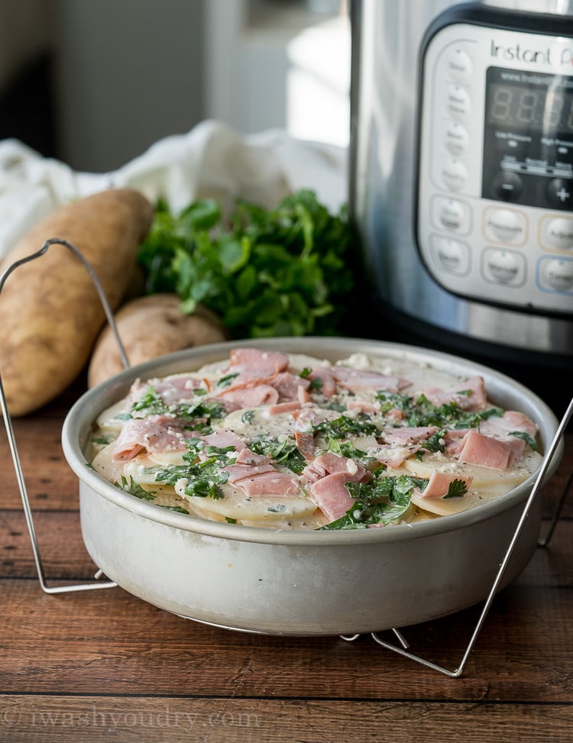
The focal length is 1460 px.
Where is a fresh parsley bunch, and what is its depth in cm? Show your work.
Location: (256, 263)
Endpoints: (140, 250), (354, 276)
Apparent span = √((354 − 140)² + (276 − 250)²) = 216 px
Physical span ≈ 12.6 cm
Distance = focal length × physical span ÷ apparent span = 1460 × 12.6 ÷ 216 = 85.2 cm
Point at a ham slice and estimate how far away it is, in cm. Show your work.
Location: (260, 476)
Endpoints: (221, 467), (299, 490)
Apparent span = √((299 − 221)² + (490 − 467)²) = 81 px
Physical span ≈ 3.3 cm
Distance = focal length × physical span ÷ apparent span = 1460 × 3.3 ÷ 81 = 59.5 cm
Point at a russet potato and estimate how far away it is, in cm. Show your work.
Location: (152, 334)
Endpoints: (91, 358), (212, 312)
Apparent span = √((212 − 91)² + (358 − 312)²) = 129 px
Physical span ≈ 7.3 cm
Distance = focal length × physical span ÷ apparent span = 1460 × 7.3 ÷ 129 = 82.6 cm
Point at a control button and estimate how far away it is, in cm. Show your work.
Location: (505, 225)
Endpoints: (484, 220), (525, 230)
Apparent span = √((525 − 484)² + (230 − 220)²) = 42 px
Physical span ≈ 2.1 cm
Distance = focal length × physical span ÷ apparent span = 1460 × 2.1 ÷ 42 = 73.0 cm
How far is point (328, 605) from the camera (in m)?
0.568
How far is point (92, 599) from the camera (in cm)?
64.6
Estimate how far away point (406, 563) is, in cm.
56.7
